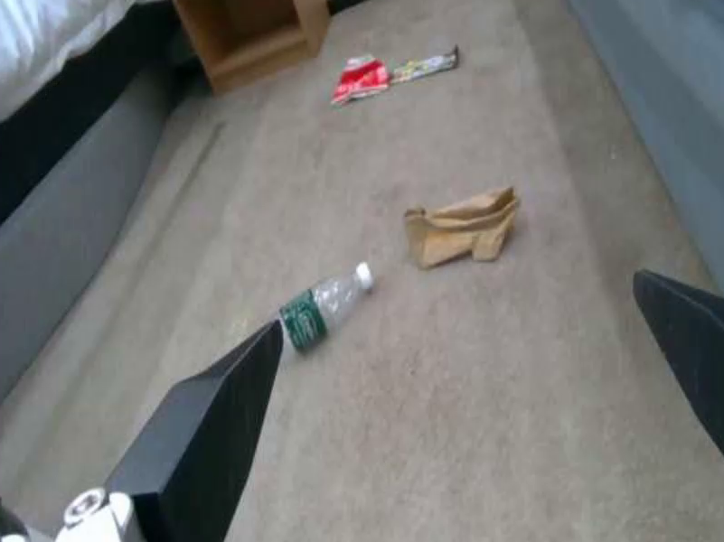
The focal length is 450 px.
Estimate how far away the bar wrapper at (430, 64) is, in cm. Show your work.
Actual size ≈ 18.6 cm
Edges: (391, 77), (459, 56)
Apparent size = sqrt((459 - 391)^2 + (77 - 56)^2) = 71 px
Distance from the camera = focal length * actual size / apparent size = 450 * 18.6 / 71 = 117.9 cm
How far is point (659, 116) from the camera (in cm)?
60.8
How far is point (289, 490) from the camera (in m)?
0.548
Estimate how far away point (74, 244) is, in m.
1.002
